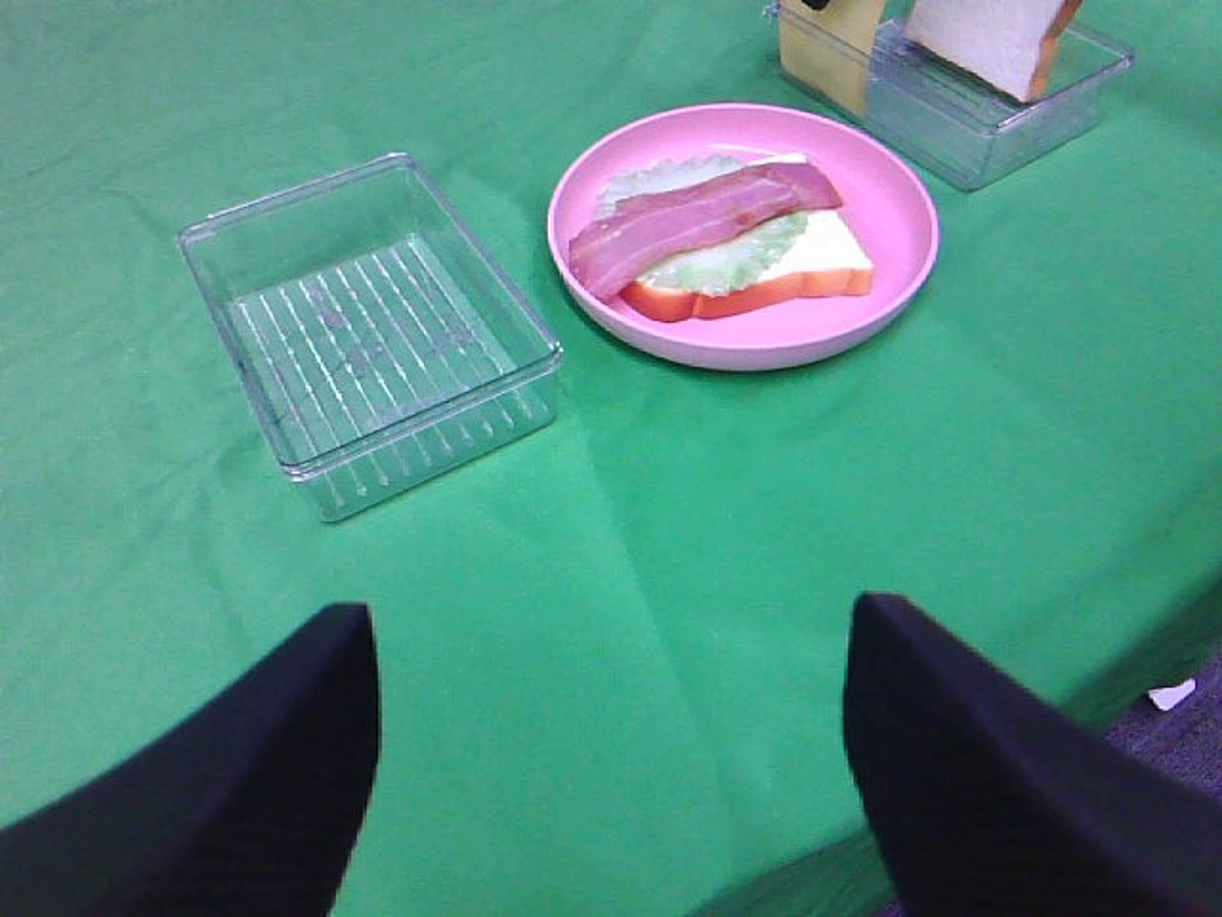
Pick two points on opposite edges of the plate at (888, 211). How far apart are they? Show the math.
True size ≈ 20.7 cm
Edges: (548, 236), (938, 236)
Size in the image = 938 − 548 = 390 px
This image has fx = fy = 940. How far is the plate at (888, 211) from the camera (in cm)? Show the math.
Distance from the camera = focal length × true size / size in the image = 940 × 20.7 / 390 = 49.9 cm
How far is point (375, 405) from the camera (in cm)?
47.4
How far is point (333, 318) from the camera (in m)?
0.517
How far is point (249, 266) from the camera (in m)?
0.524
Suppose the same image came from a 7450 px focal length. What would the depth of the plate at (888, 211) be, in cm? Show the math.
Distance from the camera = focal length × true size / size in the image = 7450 × 20.7 / 390 = 395.4 cm
